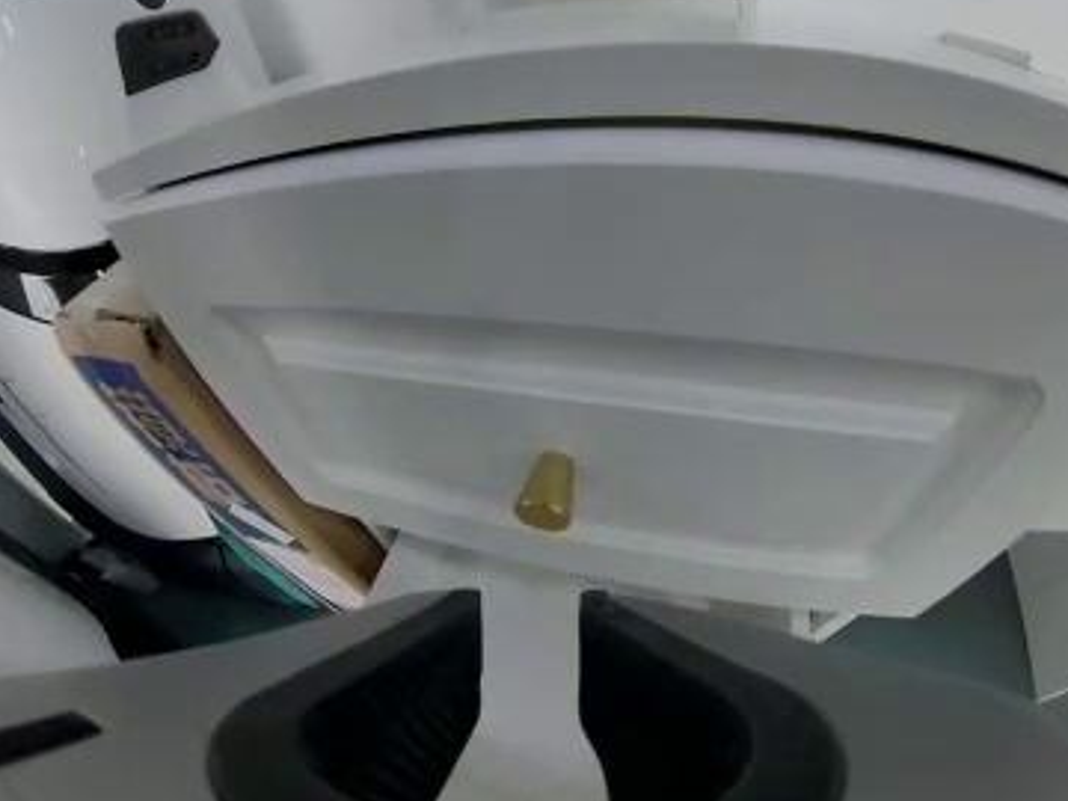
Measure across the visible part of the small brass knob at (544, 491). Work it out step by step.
Real size ≈ 2.7 cm
Edges: (540, 530), (550, 451)
Size in pixels = √((550 - 540)² + (530 - 451)²) = 80 px
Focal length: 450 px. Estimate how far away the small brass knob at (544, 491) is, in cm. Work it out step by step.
Depth = focal length × real size / size in pixels = 450 × 2.7 / 80 = 15.2 cm
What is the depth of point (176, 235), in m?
0.135
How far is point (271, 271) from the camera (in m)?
0.135
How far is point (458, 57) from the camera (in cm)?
8.2
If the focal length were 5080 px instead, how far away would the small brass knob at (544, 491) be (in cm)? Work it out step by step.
Depth = focal length × real size / size in pixels = 5080 × 2.7 / 80 = 171.4 cm
